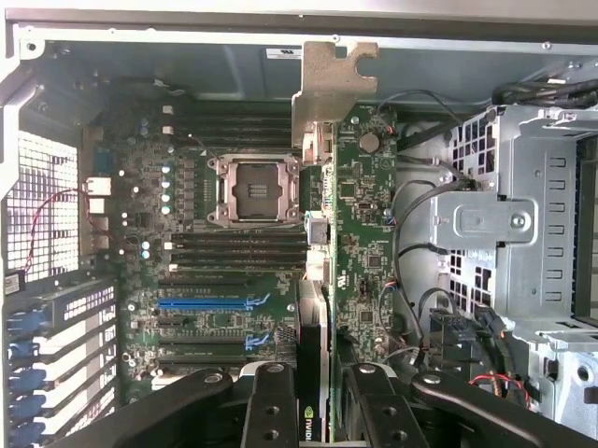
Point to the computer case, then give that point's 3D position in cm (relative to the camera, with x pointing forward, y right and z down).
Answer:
[188,56], at (26.8, -8.1, -12.6)

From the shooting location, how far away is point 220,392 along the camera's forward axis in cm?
9.2

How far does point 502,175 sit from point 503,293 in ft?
0.330

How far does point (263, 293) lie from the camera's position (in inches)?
15.02

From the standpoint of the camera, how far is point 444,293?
0.401m

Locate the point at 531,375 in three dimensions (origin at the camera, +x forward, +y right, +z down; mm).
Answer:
(312, 200, 127)

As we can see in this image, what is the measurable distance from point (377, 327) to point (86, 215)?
0.310 metres

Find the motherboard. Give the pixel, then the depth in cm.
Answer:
[216,243], 37.5 cm

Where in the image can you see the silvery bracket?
(329, 89)

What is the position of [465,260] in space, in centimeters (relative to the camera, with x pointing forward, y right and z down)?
(36.3, 16.6, 3.2)

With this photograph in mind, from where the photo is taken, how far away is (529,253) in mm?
309

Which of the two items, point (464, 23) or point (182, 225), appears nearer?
point (464, 23)

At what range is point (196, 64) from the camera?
287mm

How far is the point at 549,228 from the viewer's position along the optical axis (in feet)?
1.010

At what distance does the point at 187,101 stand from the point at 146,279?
187 millimetres

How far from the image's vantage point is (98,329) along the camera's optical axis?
1.107 feet

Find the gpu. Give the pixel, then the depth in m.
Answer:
[364, 234], 0.384 m

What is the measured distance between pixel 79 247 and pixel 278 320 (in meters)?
0.204

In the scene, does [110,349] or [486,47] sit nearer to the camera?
[486,47]

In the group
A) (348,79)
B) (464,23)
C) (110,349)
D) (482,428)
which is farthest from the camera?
(110,349)

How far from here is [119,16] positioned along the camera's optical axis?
0.737 ft
